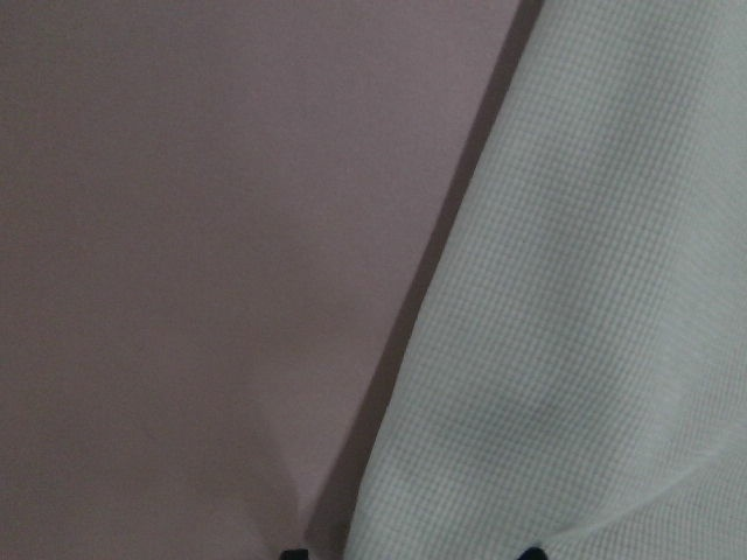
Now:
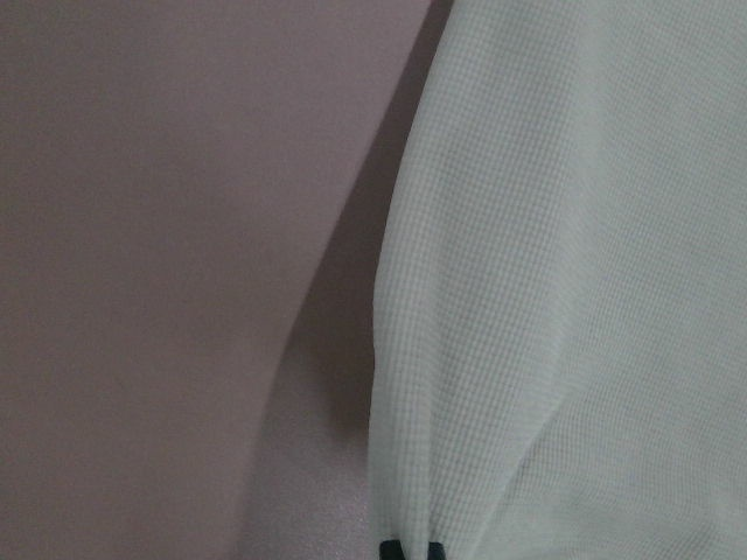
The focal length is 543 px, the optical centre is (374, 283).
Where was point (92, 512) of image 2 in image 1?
out of view
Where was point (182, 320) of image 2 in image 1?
[218, 361]
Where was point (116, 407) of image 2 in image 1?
[138, 463]
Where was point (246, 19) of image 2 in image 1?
[303, 0]
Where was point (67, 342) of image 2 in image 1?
[83, 385]
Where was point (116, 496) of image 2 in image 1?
out of view
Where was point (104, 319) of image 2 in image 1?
[127, 358]
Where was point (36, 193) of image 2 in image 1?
[51, 207]
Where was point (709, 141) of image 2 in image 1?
out of view
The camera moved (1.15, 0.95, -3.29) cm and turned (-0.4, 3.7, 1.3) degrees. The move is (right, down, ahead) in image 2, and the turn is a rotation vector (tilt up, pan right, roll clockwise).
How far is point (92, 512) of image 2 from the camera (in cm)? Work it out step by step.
Same point in image 1: out of view, so can't triangulate
Depth by eye ~ 18.0 cm
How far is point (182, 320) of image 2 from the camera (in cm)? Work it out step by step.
Same point in image 1: (218, 361)
Lens distortion: small
Corrected for the turn = (218, 361) rotated by (0.4, -3.7, -1.3) degrees = (181, 363)
Parallax in y = 363 - 320 = 43 px
Pixels from centre = 363 - 283 = 80 px
Depth = (focal length * move down - pixels from centre * move ahead) / parallax = (543 * 0.95 - 80 * (-3.29)) / 43 = (515.85 - (-263.2)) / 43 = 779.05 / 43 = 18.1 cm
